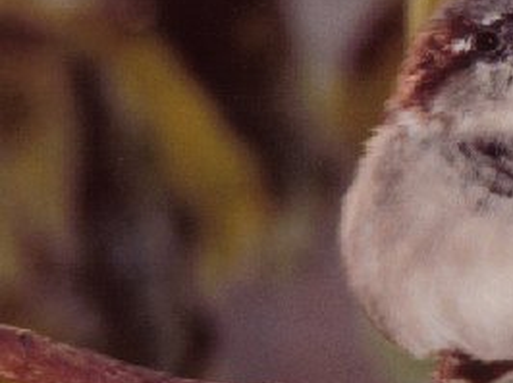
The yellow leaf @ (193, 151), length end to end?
6.8 cm
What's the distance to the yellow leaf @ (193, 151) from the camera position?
56.7 cm
